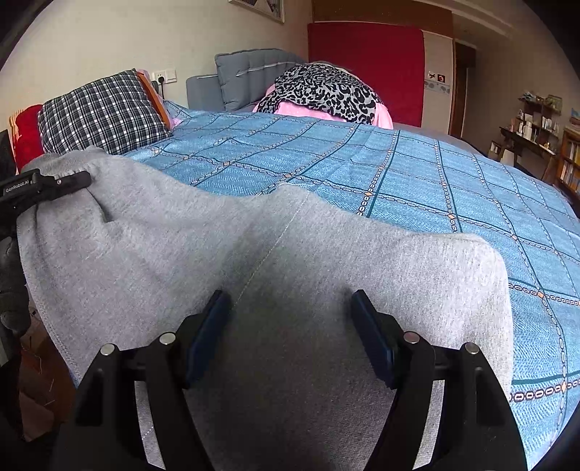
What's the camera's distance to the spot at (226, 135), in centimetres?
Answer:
Around 57.6 centimetres
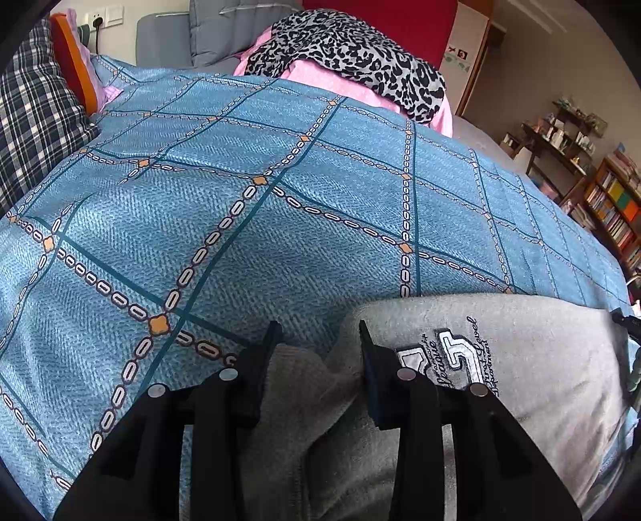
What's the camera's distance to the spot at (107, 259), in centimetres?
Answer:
Around 11.7 centimetres
